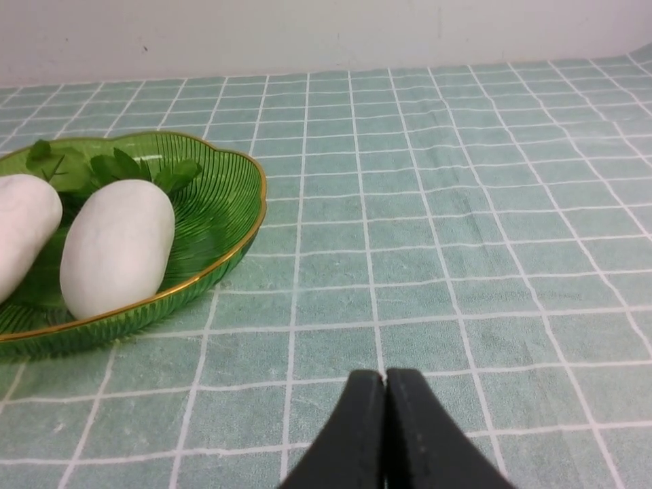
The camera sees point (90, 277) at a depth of 33.8 centimeters.
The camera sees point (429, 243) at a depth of 41.6 centimeters.
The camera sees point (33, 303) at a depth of 39.0 centimeters.
